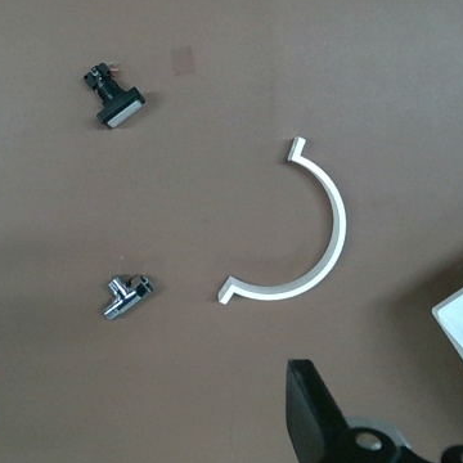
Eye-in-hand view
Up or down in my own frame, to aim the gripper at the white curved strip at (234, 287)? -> down
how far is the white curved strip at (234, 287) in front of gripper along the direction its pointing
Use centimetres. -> 36.6
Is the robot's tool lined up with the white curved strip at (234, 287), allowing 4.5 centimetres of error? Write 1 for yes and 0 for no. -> 0
